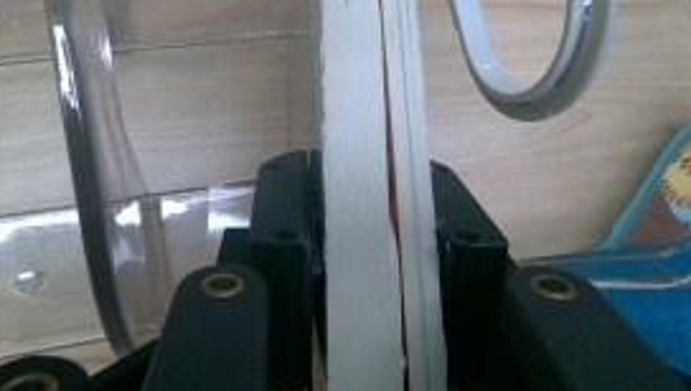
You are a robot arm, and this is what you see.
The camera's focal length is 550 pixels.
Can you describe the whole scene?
Black gripper jaws close around a pale, layered object that looks like a book seen edge-on. Behind it is a light wood-grain surface, with a clear plastic item on the left and a grey curved loop at the upper right. Something blue with a brown and yellow patterned area sits at the right edge.
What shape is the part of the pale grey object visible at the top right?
A curved U shape
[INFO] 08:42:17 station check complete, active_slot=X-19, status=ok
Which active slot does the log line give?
X-19
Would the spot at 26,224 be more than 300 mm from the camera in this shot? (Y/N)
N
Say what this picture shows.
A black gripper holds a white, book-like object upright above a light wood-look surface, with clear plastic and a few other items around it.
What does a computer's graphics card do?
It processes and produces the images shown on the screen.
